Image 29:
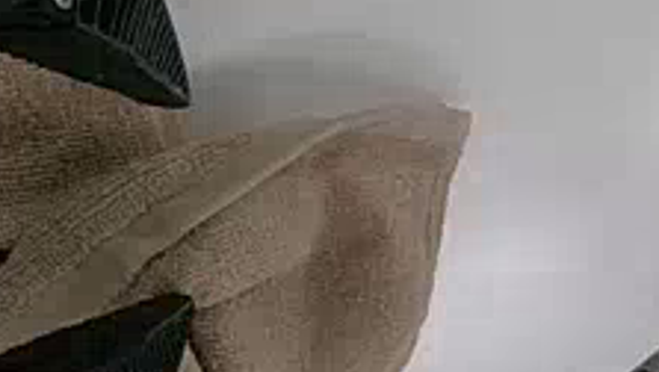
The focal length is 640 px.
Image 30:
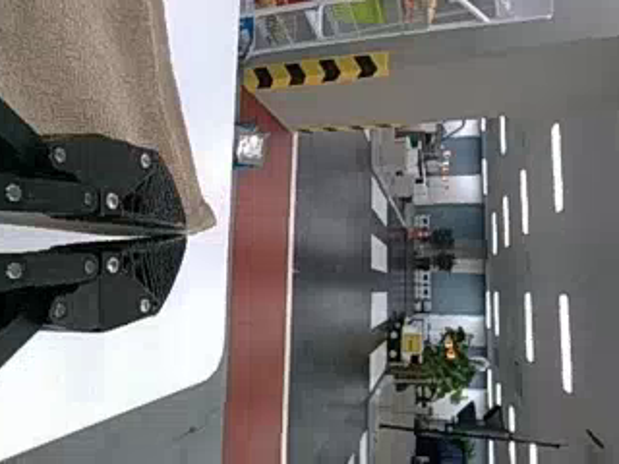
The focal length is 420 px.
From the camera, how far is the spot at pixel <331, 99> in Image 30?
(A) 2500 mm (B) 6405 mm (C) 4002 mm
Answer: (A)
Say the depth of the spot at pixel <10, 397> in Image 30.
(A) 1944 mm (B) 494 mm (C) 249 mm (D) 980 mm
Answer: (C)
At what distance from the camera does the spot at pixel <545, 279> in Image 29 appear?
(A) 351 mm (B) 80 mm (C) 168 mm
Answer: (A)
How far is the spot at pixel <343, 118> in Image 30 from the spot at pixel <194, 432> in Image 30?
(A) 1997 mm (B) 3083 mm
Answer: (A)
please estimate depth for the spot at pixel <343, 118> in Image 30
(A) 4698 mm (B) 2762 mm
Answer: (B)
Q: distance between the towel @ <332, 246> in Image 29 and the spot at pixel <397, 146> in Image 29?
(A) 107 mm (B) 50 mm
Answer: (B)
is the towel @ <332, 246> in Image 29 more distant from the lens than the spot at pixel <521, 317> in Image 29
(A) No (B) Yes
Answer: (A)
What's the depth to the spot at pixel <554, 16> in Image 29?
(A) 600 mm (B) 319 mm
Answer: (B)
